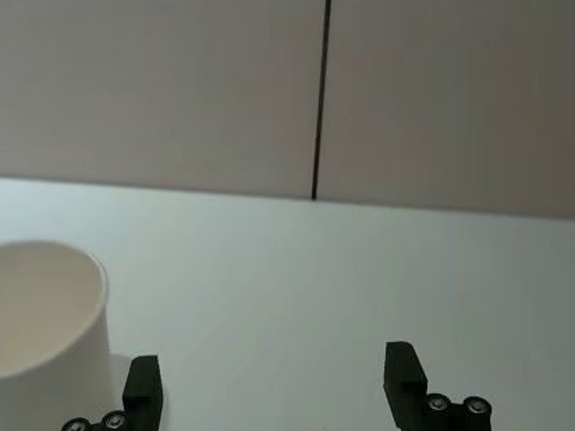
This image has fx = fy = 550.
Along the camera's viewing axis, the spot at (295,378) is 0.415 meters out.
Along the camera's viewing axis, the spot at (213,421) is 0.385 meters out.
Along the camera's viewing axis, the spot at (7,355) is 0.303 meters out.
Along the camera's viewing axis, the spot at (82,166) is 0.530 meters out.
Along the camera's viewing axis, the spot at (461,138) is 0.468 meters out.
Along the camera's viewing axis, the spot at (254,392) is 0.406 meters out.
